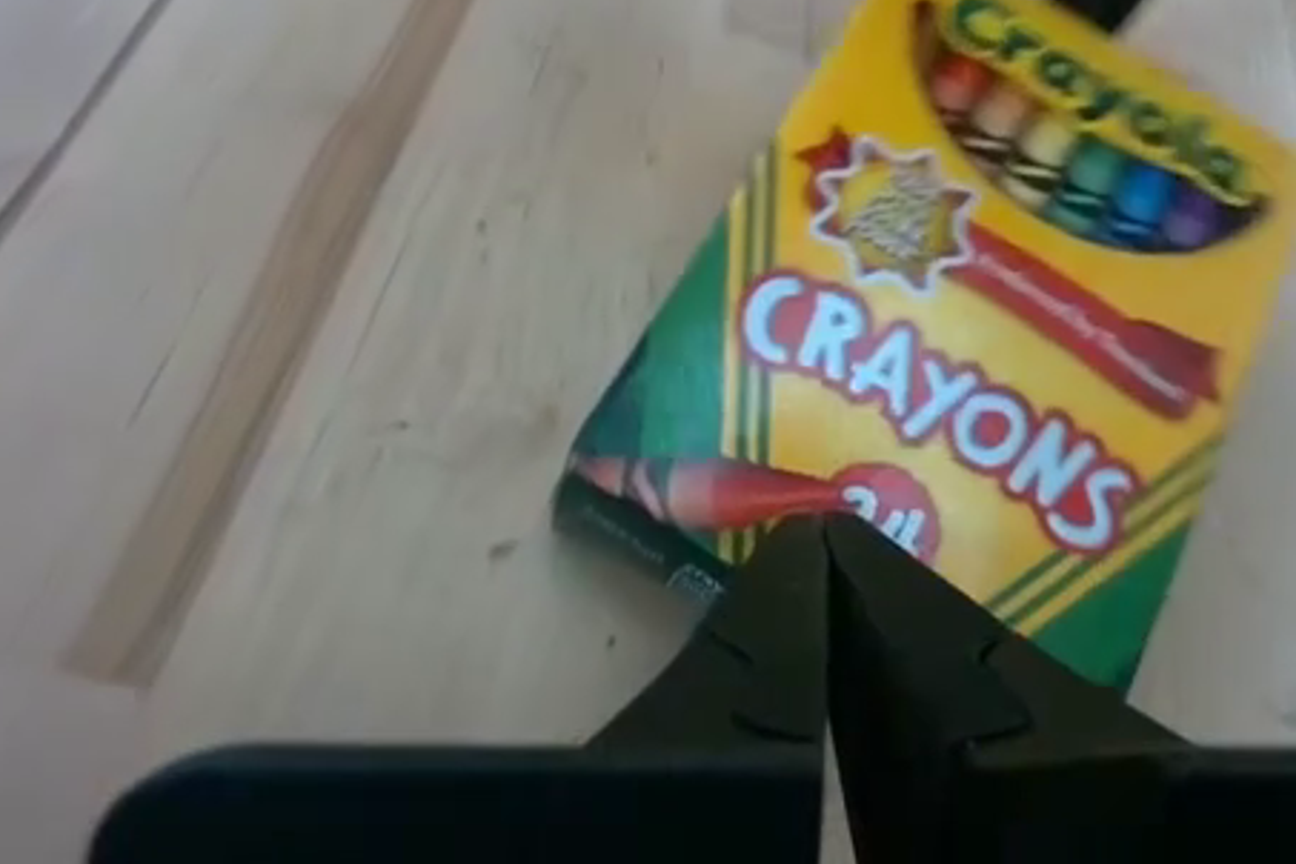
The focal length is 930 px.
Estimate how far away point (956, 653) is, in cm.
7.1
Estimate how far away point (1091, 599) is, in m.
0.095
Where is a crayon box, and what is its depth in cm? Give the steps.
Pixel: (942, 359)
Edges: (722, 218), (1211, 475)
Size in the image = √((1211 − 722)² + (475 − 218)²) = 552 px
Real size ≈ 6.1 cm
Distance from the camera = focal length × real size / size in the image = 930 × 6.1 / 552 = 10.3 cm
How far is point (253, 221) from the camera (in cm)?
11.4
